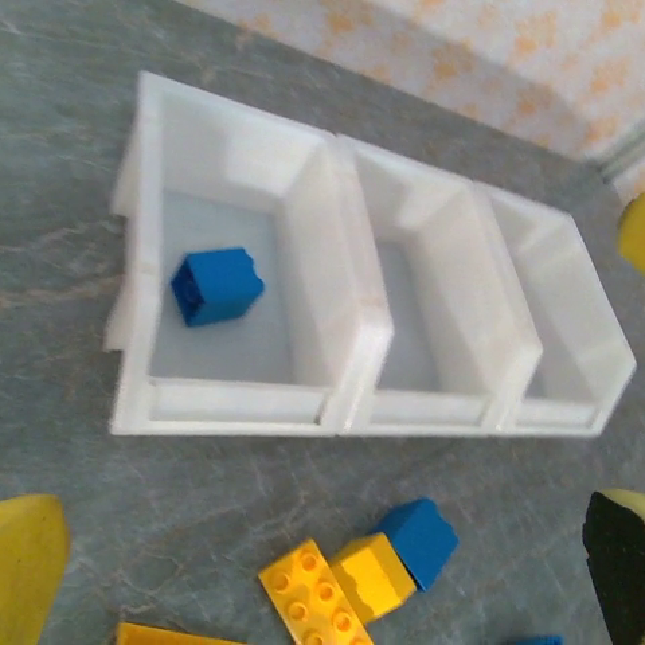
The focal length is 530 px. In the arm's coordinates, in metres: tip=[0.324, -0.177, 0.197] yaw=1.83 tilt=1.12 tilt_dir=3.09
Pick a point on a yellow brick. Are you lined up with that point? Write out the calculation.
Yellow brick: pixel (368, 570)
Spot straight below the gripper: (103, 603)
Gap right in the image ≈ 0.120 m
Gap up in the image ≈ 0.019 m
Image right, in the arm's axes = (cos(yaw), sin(yaw)) = (cos(1.83), sin(1.83)) = (-0.256, 0.967)
Image up, in the arm's axes = (-sin(yaw), cos(yaw)) = (-0.967, -0.256)
Move = gap right * image right + gap up * image up = 0.120 * (-0.256, 0.967) + 0.019 * (-0.967, -0.256) = (-0.049, 0.111) m
Goal = tip + move = (0.324, -0.177) + (-0.049, 0.111) = (0.275, -0.066) m
Distance to move = sqrt((-0.049)^2 + 0.111^2) = 0.121 m
Lined up (within 0.02 m)? 0.121 >= 0.02, so no
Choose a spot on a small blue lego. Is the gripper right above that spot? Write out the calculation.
Small blue lego: pixel (217, 285)
Spot straight below the gripper: (103, 603)
Gap right in the image ≈ 0.020 m
Gap up in the image ≈ 0.155 m
Image right, in the arm's axes = (cos(yaw), sin(yaw)) = (cos(1.83), sin(1.83)) = (-0.256, 0.967)
Image up, in the arm's axes = (-sin(yaw), cos(yaw)) = (-0.967, -0.256)
Move = gap right * image right + gap up * image up = 0.020 * (-0.256, 0.967) + 0.155 * (-0.967, -0.256) = (-0.155, -0.020) m
Goal = tip + move = (0.324, -0.177) + (-0.155, -0.020) = (0.169, -0.197) m
Distance to move = sqrt((-0.155)^2 + (-0.020)^2) = 0.156 m
Lined up (within 0.02 m)? 0.156 >= 0.02, so no
